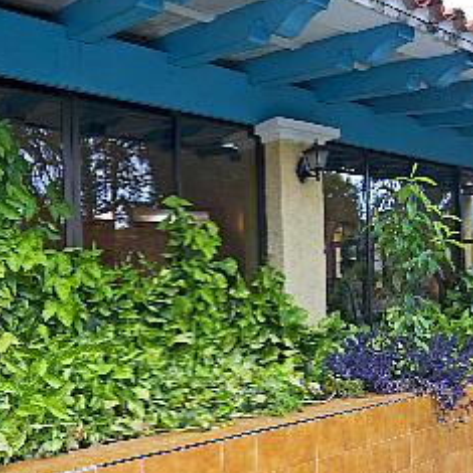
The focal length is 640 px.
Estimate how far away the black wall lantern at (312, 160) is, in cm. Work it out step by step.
Opposite edges: (314, 143), (314, 180)
Physical size ≈ 25.6 cm
Apparent size = 180 − 143 = 37 px
Depth = focal length × physical size / apparent size = 640 × 25.6 / 37 = 442.8 cm
